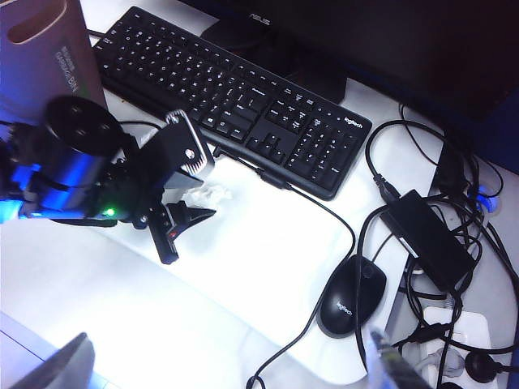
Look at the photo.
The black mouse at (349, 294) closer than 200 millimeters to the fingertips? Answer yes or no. No.
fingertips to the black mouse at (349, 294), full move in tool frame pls Right: 104 millimeters / down: 247 millimeters / forward: 248 millimeters.
